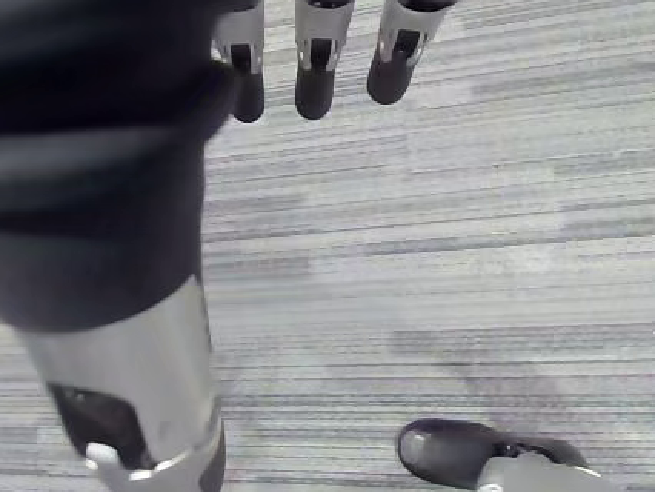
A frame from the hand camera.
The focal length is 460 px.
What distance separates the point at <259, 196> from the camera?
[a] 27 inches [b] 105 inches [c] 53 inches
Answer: a
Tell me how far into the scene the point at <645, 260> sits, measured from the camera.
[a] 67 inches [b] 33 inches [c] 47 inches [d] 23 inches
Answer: d
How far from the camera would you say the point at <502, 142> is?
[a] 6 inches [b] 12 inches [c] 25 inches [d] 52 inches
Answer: c
